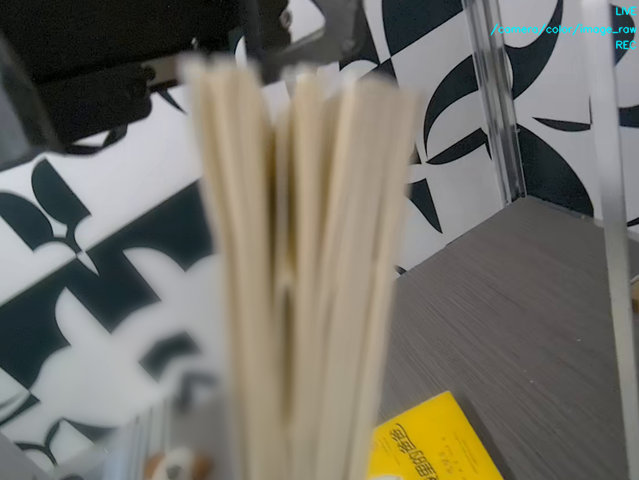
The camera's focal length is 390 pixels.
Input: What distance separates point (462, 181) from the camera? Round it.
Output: About 74cm
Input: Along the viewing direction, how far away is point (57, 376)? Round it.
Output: About 63cm
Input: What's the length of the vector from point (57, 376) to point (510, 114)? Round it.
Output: About 86cm
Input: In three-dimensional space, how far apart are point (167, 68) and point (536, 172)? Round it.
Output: About 68cm
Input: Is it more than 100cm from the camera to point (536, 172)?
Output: No
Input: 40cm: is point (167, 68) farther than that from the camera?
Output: No
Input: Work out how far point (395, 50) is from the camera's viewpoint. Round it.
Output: About 63cm
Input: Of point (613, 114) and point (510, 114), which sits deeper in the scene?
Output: Point (510, 114)
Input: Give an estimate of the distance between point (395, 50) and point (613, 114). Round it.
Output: About 49cm
